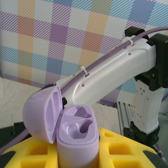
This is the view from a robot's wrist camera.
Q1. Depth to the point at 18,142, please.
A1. 208 mm.

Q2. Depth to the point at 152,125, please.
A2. 415 mm.

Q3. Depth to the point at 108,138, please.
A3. 72 mm.

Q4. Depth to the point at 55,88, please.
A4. 84 mm.

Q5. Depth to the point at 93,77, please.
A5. 218 mm.

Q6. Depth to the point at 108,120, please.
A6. 652 mm.

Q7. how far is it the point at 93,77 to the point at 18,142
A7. About 155 mm, straight-line.

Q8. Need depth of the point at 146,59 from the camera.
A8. Close to 235 mm.

